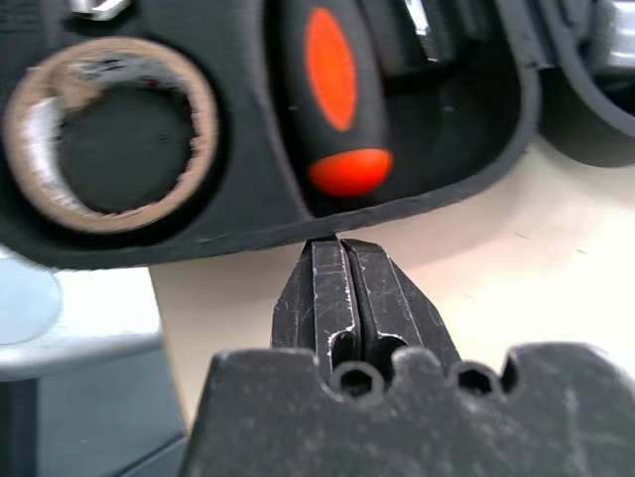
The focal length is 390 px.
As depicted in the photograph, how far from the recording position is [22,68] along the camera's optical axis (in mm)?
108

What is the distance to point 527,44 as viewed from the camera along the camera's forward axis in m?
0.107

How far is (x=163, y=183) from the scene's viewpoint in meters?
0.107

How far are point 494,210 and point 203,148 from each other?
9.0 cm

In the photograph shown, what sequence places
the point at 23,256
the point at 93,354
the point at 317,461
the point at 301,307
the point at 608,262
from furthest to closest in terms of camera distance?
1. the point at 93,354
2. the point at 608,262
3. the point at 23,256
4. the point at 301,307
5. the point at 317,461

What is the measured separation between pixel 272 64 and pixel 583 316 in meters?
0.118

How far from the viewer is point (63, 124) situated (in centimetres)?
11.1

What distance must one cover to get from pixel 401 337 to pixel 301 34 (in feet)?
0.283

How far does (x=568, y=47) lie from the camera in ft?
0.363

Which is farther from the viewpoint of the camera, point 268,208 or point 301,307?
point 268,208

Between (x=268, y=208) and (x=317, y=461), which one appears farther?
(x=268, y=208)

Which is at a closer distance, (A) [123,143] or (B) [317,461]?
(B) [317,461]

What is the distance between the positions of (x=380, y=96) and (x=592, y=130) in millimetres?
62

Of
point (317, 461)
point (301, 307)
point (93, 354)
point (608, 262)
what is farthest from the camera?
point (93, 354)

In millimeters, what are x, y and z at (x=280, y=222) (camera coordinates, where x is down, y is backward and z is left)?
(-3, -99, 9)

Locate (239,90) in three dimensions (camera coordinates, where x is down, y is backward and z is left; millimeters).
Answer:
(-39, -106, 20)

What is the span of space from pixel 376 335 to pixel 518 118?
0.251 feet

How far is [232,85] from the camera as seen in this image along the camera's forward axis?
0.349 feet

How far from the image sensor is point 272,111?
4.21 inches

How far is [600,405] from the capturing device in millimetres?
46

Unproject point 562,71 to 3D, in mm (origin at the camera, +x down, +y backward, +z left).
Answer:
(-45, -109, -69)

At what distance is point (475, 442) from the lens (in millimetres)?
43

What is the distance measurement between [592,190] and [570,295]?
1.39 inches
